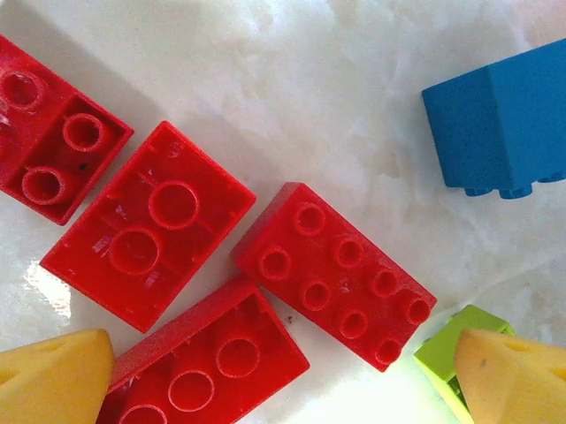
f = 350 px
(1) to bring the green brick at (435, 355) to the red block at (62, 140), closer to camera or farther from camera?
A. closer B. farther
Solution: A
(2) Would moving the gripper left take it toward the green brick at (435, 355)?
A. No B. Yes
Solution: A
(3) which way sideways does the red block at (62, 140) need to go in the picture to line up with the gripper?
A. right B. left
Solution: A
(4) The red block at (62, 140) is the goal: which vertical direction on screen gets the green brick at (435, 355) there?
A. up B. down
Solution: A
